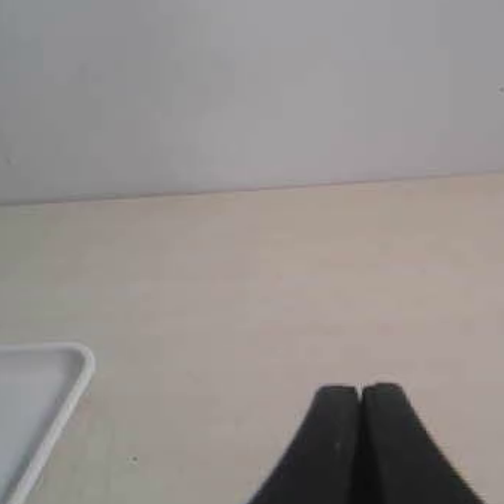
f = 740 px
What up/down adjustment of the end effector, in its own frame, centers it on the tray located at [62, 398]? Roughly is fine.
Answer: The up/down move of the end effector in its own frame that lines it up with the tray located at [62, 398] is 18 centimetres down.
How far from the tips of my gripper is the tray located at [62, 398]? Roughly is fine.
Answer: Right now, the tray located at [62, 398] is 38 centimetres from the gripper tips.
